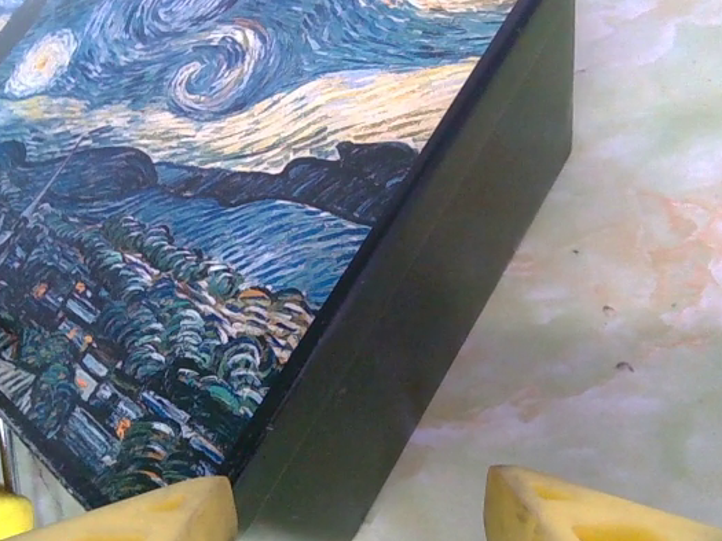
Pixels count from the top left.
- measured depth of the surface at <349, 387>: 12.4 centimetres.
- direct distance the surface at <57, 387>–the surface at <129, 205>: 4.9 centimetres.
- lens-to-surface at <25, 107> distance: 18.2 centimetres.
